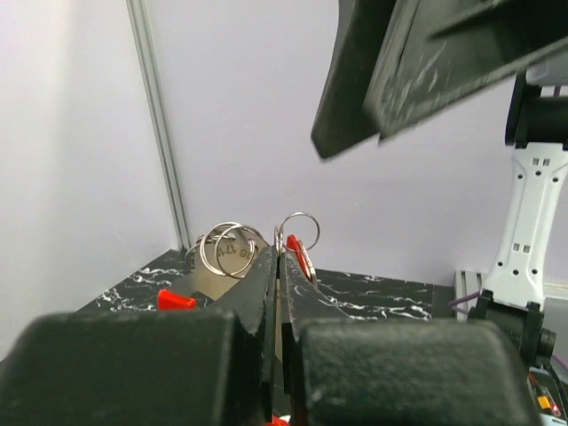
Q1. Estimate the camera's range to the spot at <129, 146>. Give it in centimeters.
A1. Approximately 83.8 cm.

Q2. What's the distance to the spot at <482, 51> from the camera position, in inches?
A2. Approximately 4.7 in.

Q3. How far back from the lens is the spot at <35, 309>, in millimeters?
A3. Approximately 672 mm.

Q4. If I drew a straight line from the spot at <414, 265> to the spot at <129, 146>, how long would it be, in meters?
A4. Approximately 0.730 m.

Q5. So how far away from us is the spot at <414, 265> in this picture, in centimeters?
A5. Approximately 77.3 cm.

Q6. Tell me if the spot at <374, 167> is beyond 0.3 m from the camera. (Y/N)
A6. Y.

